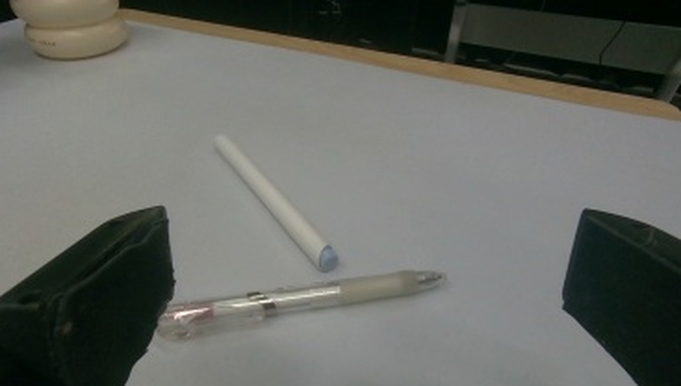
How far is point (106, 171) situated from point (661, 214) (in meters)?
0.361

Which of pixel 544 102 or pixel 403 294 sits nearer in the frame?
pixel 403 294

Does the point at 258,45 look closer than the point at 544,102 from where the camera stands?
No

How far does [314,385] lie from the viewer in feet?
0.533

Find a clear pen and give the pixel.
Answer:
[299,299]

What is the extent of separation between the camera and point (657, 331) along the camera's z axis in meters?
0.070

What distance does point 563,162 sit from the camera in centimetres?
29.5

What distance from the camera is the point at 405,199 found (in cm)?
25.8

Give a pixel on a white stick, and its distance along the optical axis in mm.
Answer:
(271, 201), 240 mm

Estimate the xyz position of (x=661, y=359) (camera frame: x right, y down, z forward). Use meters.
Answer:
(0.054, 0.028, 0.069)

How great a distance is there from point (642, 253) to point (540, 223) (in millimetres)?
185

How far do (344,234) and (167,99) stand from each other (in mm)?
232

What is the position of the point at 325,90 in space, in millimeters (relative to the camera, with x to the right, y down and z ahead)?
(-14, -97, 381)

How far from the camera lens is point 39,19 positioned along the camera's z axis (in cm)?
39.8

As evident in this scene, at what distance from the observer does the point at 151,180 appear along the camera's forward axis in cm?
26.6

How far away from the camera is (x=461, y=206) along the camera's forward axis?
0.254 meters

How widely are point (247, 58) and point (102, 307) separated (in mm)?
422

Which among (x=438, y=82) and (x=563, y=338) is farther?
(x=438, y=82)

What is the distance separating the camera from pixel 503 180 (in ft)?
0.906
